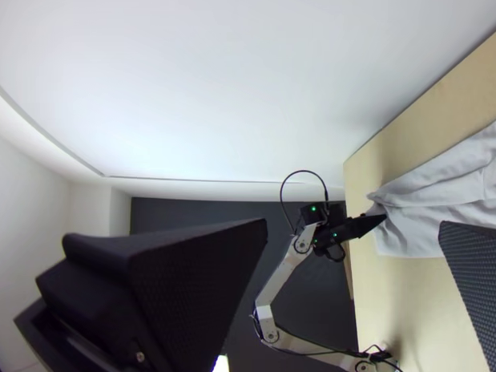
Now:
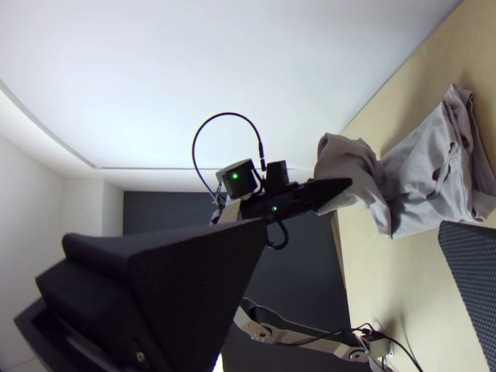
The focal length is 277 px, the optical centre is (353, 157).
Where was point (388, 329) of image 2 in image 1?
[395, 348]
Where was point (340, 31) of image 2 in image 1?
[358, 60]
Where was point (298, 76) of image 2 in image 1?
[313, 101]
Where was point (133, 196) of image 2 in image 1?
[141, 202]
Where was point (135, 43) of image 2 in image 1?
[143, 66]
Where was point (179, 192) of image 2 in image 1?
[187, 200]
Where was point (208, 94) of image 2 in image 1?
[220, 115]
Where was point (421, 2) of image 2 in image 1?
[444, 34]
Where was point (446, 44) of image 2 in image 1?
[468, 80]
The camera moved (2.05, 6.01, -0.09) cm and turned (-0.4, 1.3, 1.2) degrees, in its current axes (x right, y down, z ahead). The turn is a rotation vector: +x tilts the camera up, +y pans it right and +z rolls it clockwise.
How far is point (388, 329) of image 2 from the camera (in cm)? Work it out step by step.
Match in image 1: (395, 348)
Lens distortion: too large to triangulate
Depth by eye: about 63.3 cm
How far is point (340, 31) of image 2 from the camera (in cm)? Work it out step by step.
Match in image 1: (358, 60)
Lens distortion: too large to triangulate
Depth by eye: about 50.4 cm
